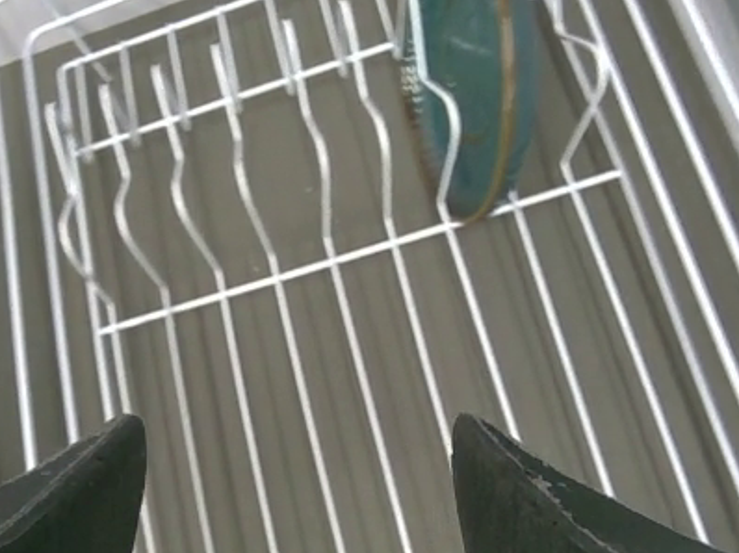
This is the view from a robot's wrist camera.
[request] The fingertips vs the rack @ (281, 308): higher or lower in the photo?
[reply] Lower
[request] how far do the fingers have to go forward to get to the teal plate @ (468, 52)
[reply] 21.4 centimeters
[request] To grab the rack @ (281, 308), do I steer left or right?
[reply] Left
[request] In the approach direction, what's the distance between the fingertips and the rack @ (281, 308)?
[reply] 17.1 centimeters
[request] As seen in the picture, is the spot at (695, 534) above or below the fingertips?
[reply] Below
